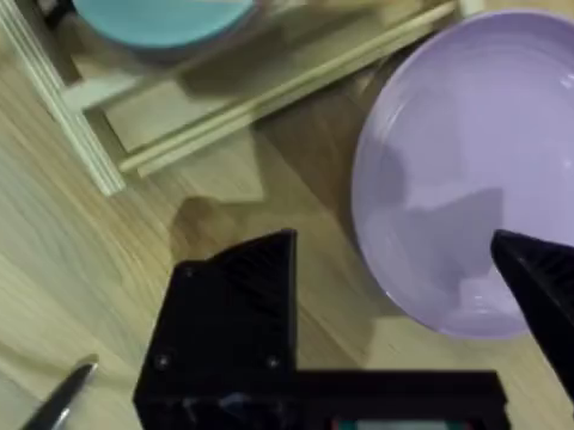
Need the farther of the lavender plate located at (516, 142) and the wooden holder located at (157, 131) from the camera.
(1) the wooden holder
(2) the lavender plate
2
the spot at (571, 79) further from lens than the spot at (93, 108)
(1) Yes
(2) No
1
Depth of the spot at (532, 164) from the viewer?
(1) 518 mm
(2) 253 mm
2
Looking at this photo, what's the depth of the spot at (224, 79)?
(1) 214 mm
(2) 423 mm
1
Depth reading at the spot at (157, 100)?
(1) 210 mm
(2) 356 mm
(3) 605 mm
1
